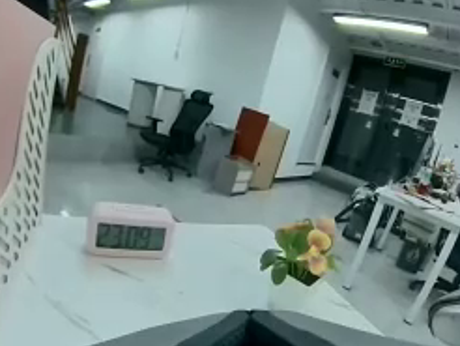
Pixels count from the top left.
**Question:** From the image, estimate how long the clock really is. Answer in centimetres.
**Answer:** About 13.0 centimetres, I think.

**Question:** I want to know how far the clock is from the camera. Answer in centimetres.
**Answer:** Roughly 40.5 centimetres.

